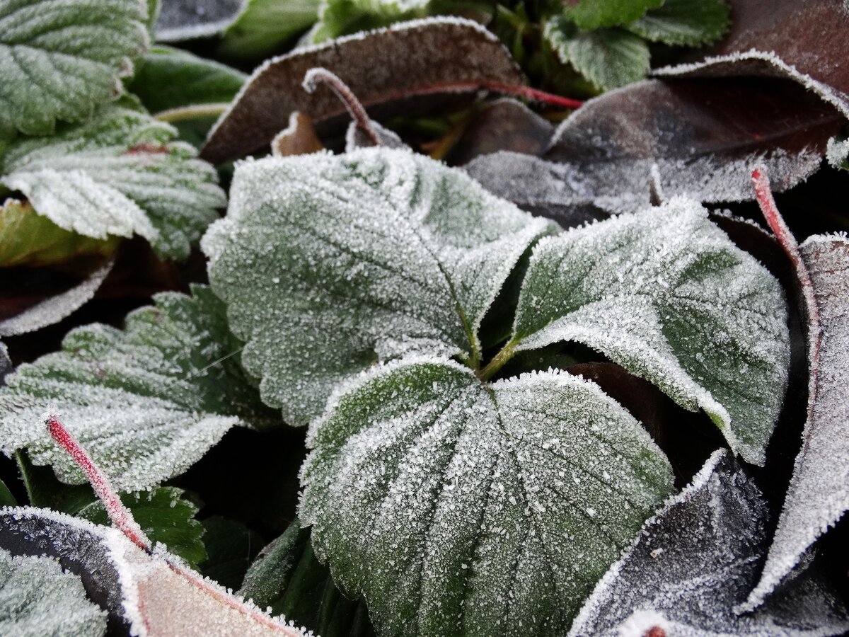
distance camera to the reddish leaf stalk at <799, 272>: 13 cm
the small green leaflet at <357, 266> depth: 14 cm
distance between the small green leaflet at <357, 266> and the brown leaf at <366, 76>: 5 cm
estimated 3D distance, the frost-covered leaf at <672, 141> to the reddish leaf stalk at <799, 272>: 4 cm
